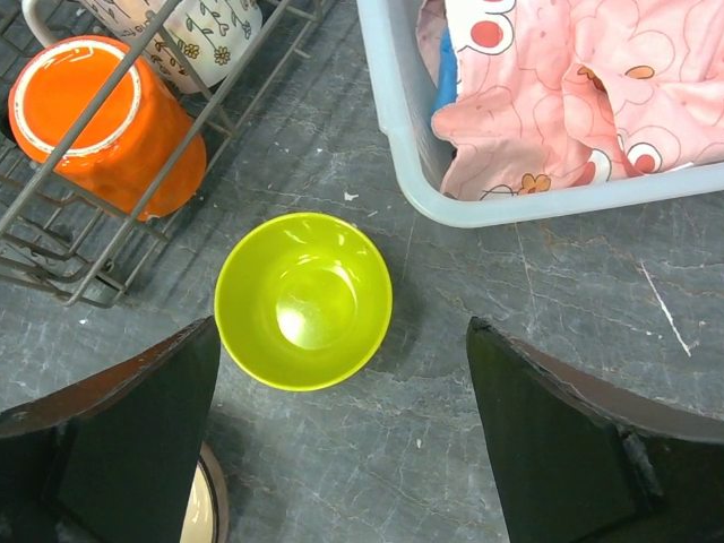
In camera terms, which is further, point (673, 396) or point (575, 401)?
point (673, 396)

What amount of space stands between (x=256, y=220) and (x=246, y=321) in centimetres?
8.8

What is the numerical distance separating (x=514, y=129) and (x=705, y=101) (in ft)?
0.392

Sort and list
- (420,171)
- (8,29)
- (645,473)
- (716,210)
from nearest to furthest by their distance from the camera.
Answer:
(645,473)
(420,171)
(716,210)
(8,29)

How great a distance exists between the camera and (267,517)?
1.071 ft

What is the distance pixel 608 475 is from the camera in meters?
0.071

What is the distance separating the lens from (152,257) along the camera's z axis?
14.87 inches

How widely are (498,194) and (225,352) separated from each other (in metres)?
0.223

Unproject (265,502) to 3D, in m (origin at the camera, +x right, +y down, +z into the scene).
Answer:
(-0.066, 0.157, 0.329)

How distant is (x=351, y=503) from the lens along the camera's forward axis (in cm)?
32.4

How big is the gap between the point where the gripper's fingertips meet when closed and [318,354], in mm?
194

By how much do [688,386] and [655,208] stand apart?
12.2 centimetres

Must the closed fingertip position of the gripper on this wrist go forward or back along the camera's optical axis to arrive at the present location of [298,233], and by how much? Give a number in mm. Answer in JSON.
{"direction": "forward", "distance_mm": 183}

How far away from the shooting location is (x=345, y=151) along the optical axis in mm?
382

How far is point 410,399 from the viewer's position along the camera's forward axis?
33.5 cm

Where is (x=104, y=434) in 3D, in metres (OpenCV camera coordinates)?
(-0.042, 0.027, 0.078)

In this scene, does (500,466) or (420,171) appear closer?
(500,466)

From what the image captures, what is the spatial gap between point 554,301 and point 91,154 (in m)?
0.302

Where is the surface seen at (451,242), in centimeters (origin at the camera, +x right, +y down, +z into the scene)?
(6.5, -2.1, 35.7)

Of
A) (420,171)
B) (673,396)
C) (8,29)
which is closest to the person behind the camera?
(420,171)

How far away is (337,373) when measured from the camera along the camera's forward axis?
0.988 feet

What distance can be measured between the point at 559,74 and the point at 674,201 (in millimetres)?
122

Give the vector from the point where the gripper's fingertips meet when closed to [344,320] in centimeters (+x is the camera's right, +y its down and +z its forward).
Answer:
(-0.6, 1.7, 19.3)

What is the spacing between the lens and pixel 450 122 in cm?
32.8

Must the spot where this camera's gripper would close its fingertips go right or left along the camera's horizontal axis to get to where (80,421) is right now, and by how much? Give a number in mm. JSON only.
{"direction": "left", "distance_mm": 36}

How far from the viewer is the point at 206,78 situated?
0.328 metres
